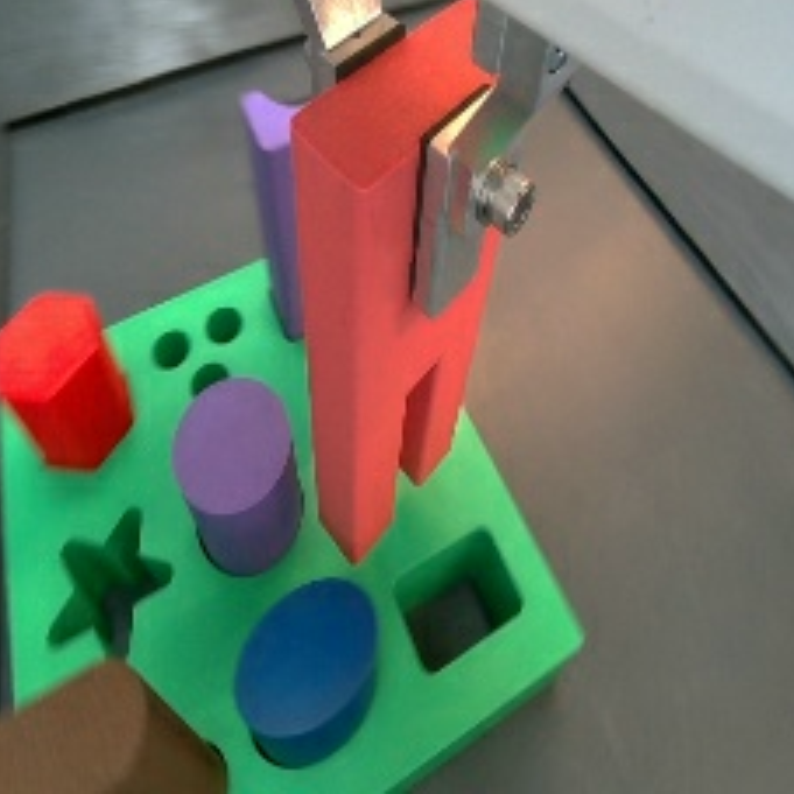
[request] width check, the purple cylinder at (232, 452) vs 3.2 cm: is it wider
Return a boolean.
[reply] true
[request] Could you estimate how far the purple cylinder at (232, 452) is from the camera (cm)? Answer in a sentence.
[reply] The depth is 22.7 cm.
